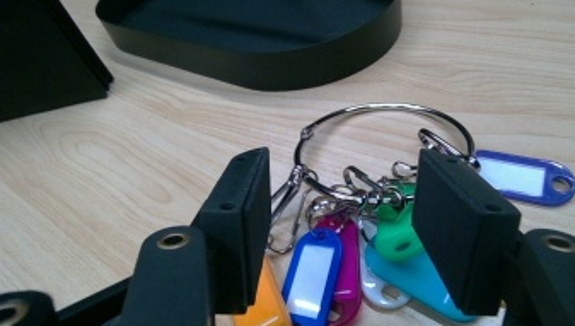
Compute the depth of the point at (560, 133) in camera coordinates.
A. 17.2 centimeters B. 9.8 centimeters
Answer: A
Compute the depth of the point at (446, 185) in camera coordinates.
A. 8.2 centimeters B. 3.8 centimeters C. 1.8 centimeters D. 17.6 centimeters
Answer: A
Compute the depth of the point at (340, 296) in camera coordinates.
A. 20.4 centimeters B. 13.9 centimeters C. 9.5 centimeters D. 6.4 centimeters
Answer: B
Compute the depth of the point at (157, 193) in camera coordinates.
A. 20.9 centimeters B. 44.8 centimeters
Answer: A
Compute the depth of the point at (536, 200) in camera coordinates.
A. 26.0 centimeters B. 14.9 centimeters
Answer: B
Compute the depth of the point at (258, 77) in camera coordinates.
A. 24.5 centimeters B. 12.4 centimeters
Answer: A
